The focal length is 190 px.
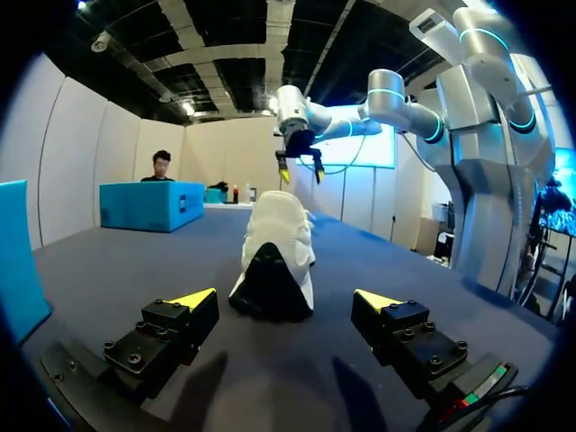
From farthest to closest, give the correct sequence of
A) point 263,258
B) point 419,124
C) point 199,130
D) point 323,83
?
point 323,83 > point 199,130 > point 419,124 > point 263,258

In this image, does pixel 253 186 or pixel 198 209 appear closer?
pixel 198 209

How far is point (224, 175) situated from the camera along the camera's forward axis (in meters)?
2.480

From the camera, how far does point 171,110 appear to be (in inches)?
151.23

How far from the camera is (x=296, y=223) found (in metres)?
0.176

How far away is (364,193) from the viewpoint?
236.4cm

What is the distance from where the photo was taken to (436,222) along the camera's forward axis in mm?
2269

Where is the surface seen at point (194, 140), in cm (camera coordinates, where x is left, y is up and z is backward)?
(138.8, 121.1, -247.4)

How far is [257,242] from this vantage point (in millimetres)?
169

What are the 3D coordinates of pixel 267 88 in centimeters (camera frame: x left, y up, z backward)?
(44.0, 313.0, -372.1)

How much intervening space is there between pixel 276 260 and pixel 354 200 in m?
2.409

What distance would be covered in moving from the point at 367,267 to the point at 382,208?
2.412m

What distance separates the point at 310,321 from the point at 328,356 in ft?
0.166

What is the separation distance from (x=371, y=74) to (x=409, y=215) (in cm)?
276.7

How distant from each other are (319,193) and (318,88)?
3146 mm

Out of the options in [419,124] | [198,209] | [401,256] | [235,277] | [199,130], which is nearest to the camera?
[235,277]

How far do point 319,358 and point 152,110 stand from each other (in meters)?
5.784

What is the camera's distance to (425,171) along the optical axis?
2.528m

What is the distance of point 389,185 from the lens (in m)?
2.382

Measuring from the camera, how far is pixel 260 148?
2.389m

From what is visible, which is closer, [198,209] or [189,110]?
[198,209]

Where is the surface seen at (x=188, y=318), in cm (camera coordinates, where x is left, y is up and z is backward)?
(4.3, -4.3, -6.8)

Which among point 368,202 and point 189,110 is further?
point 189,110
